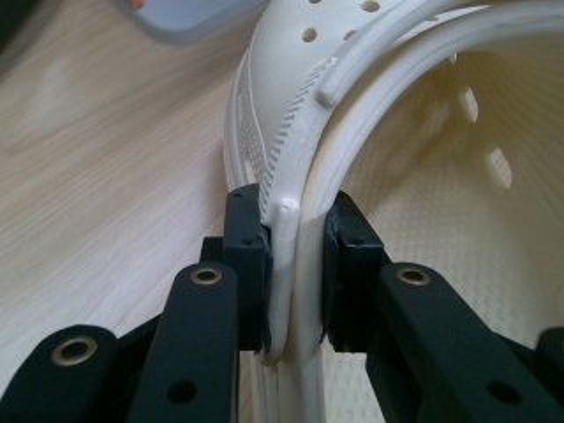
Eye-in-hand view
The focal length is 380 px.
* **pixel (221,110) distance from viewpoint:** 0.23 m.
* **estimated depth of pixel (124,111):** 0.21 m.
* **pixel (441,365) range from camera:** 0.05 m.
